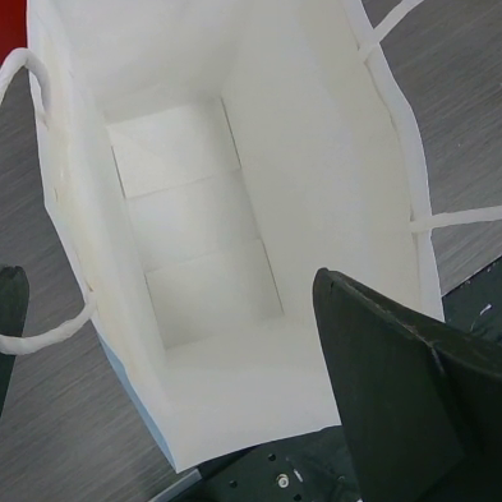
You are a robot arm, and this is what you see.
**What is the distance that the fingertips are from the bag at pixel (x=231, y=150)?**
~32.6 cm

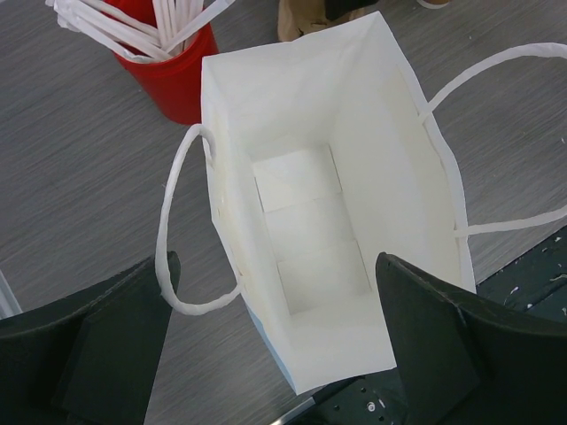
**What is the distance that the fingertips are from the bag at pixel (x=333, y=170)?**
~34.0 cm

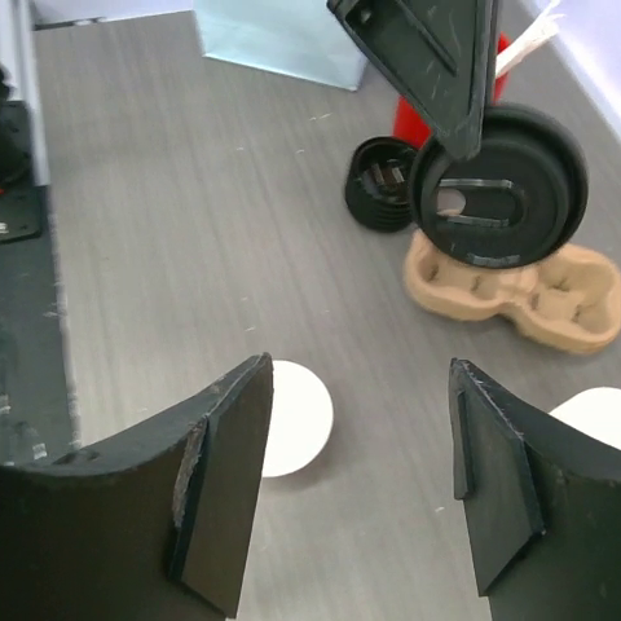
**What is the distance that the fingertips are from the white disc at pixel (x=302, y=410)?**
~25.3 cm

